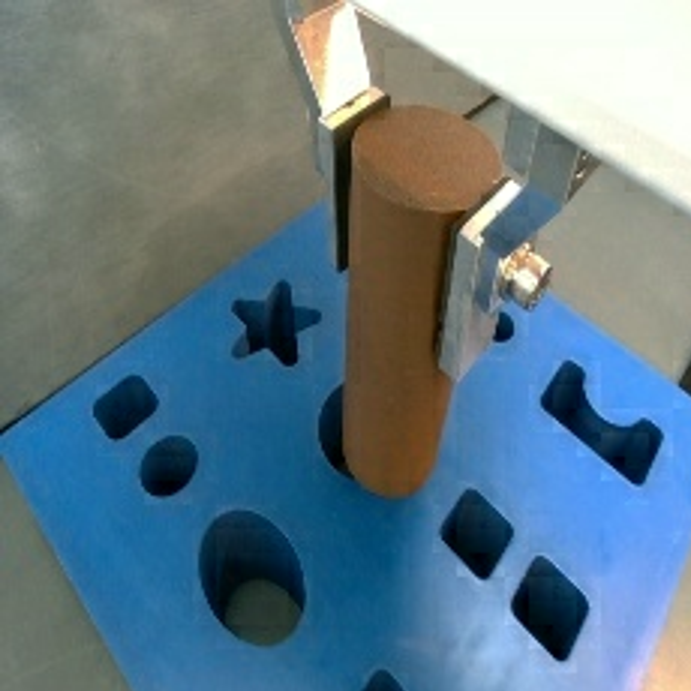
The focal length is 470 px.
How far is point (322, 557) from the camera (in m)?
0.174
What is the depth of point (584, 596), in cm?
17.2
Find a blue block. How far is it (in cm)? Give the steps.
Position in the image: (181, 446)
Edge pixels: (37, 411), (659, 633)
Size in the image = √((659 - 37)² + (633 - 411)²) = 660 px
Actual size ≈ 25.4 cm
Depth = focal length · actual size / size in the image = 470 · 25.4 / 660 = 18.1 cm
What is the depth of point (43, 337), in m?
0.250
